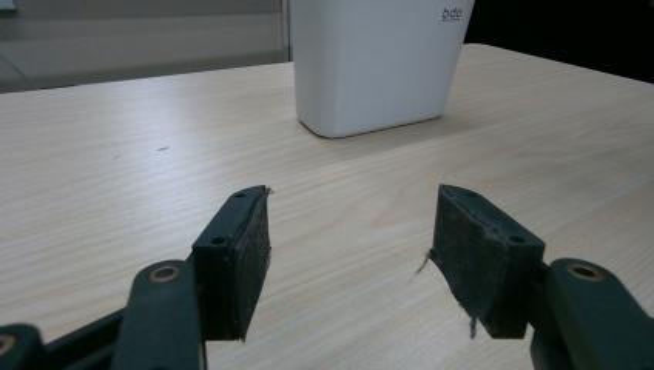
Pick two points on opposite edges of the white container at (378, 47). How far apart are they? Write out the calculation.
Real size ~ 13.8 cm
Edge pixels: (295, 68), (454, 68)
Size in pixels = 454 - 295 = 159 px
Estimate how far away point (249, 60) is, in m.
1.59
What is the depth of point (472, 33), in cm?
99.8
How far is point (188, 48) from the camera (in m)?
1.43
